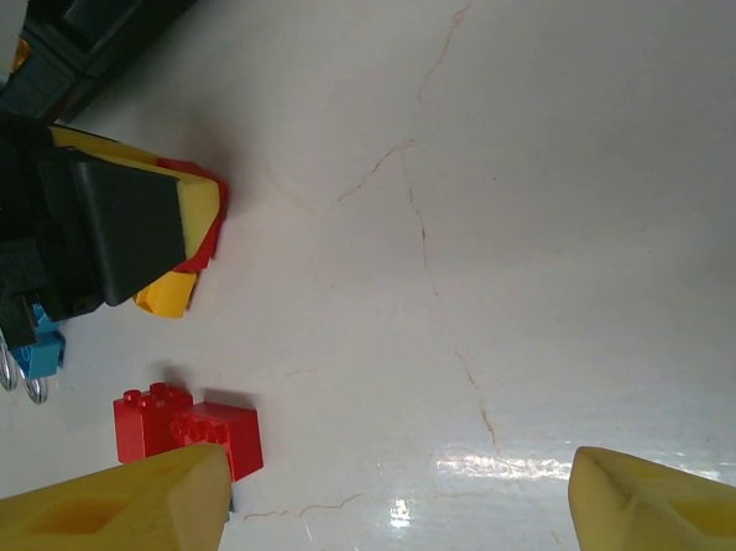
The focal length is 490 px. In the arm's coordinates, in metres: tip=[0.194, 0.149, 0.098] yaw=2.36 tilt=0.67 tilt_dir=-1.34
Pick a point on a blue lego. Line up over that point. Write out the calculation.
Blue lego: at (40, 361)
Going straight down, the gripper lands at: (542, 368)
Gap right in the image ≈ -0.379 m
Gap up in the image ≈ -0.054 m
Image right, in the arm's axes = (cos(yaw), sin(yaw)) = (cos(2.36), sin(2.36)) = (-0.710, 0.704)
Image up, in the arm's axes = (-sin(yaw), cos(yaw)) = (-0.704, -0.710)
Move = gap right × image right + gap up × image up = -0.379 × (-0.710, 0.704) + (-0.054) × (-0.704, -0.710) = (0.307, -0.228) m
New position = tip + move = (0.194, 0.149) + (0.307, -0.228) = (0.501, -0.079) m
Length of the move = √(0.307² + (-0.228)²) = 0.382 m
Lined up to begin with (within 0.02 m)? 0.382 ≥ 0.02, so no
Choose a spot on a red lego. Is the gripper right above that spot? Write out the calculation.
Red lego: at (229, 426)
Going straight down, the gripper lands at: (542, 368)
Gap right in the image ≈ -0.149 m
Gap up in the image ≈ -0.052 m
Image right, in the arm's axes = (cos(yaw), sin(yaw)) = (cos(2.36), sin(2.36)) = (-0.710, 0.704)
Image up, in the arm's axes = (-sin(yaw), cos(yaw)) = (-0.704, -0.710)
Move = gap right × image right + gap up × image up = -0.149 × (-0.710, 0.704) + (-0.052) × (-0.704, -0.710) = (0.142, -0.068) m
New position = tip + move = (0.194, 0.149) + (0.142, -0.068) = (0.336, 0.081) m
Length of the move = √(0.142² + (-0.068)²) = 0.157 m
Lined up (within 0.02 m)? 0.157 ≥ 0.02, so no
